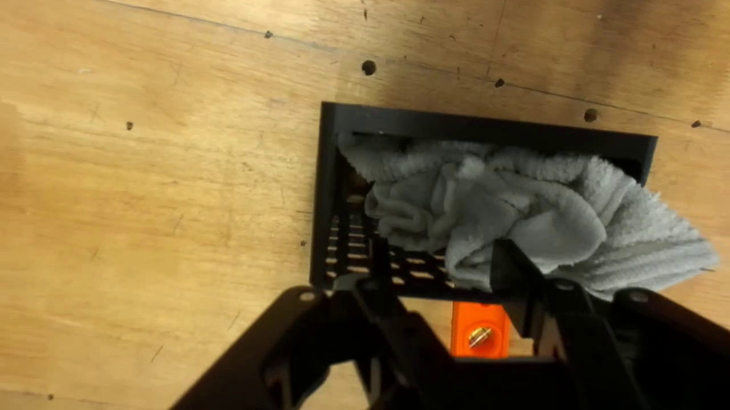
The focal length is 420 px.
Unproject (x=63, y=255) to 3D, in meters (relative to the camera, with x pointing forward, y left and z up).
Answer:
(0.309, 0.223, -0.036)

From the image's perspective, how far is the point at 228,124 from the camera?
0.29 m

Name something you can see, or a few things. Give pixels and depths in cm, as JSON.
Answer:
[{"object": "black box", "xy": [490, 126], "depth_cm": 15.3}, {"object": "grey-white towel", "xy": [485, 211], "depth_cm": 19.2}]

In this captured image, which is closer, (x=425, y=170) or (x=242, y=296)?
(x=425, y=170)

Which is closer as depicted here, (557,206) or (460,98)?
(557,206)

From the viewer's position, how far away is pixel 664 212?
160 millimetres

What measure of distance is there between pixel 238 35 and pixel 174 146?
0.09 m

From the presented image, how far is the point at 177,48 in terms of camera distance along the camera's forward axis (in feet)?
0.90

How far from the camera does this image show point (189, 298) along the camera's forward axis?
1.050ft

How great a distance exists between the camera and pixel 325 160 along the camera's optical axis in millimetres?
162

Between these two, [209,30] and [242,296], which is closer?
[209,30]

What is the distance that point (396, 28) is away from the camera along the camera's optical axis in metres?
0.28

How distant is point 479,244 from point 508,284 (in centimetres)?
4.0

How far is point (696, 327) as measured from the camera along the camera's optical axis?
0.10 meters

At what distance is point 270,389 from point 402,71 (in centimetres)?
23.9

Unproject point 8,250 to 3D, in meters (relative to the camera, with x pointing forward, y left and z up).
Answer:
(0.307, 0.263, -0.032)

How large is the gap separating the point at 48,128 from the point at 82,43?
0.209 feet

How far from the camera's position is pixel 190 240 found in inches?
12.15
